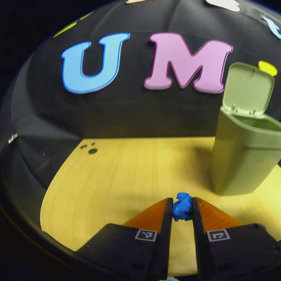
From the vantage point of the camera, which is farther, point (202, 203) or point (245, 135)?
point (245, 135)

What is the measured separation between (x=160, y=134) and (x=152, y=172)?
242 mm

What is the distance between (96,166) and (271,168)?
673mm

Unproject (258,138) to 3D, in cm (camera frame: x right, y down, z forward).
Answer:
(24.8, -0.7, 17.7)

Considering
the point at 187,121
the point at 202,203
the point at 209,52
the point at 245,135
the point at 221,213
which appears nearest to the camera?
the point at 221,213

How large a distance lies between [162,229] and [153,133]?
577 millimetres

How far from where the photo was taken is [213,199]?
0.318 m

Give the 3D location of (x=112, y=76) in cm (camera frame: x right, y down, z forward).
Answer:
(-13.2, -28.5, 43.7)

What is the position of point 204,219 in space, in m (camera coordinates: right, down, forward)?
(0.047, 0.076, 0.074)

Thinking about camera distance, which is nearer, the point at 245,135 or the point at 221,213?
the point at 221,213

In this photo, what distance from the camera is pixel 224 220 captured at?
64 millimetres

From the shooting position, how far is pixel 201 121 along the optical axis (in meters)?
0.550

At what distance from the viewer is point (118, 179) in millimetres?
461

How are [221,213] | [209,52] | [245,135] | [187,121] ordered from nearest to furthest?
[221,213]
[245,135]
[209,52]
[187,121]

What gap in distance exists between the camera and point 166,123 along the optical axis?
1.905ft

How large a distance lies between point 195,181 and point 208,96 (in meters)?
0.411

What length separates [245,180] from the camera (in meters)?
0.255

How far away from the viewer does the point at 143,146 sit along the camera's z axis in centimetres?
64.5

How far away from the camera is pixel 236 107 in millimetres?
310

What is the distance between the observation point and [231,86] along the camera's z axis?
0.278 metres

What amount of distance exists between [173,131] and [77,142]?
592mm

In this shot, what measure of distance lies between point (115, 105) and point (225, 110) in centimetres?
44.1

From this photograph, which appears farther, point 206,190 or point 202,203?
point 206,190
